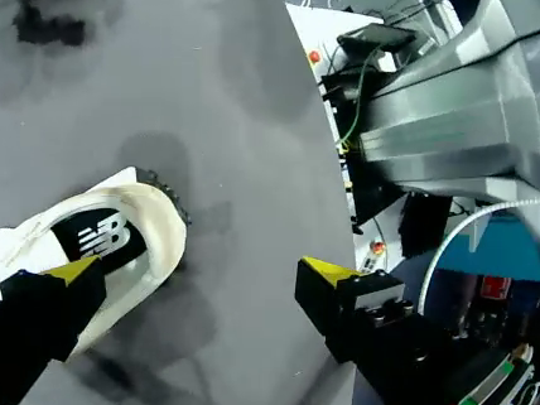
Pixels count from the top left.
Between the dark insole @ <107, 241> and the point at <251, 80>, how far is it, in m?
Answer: The distance is about 0.232 m.
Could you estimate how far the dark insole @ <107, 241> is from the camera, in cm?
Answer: The camera is 18.9 cm from the dark insole @ <107, 241>.
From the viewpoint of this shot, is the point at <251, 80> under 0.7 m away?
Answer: Yes.
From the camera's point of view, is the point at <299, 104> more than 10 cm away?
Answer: Yes.
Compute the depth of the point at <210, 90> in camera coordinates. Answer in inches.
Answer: The point at <210, 90> sits about 10.3 in away.
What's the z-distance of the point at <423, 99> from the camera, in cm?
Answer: Close to 51.1 cm.
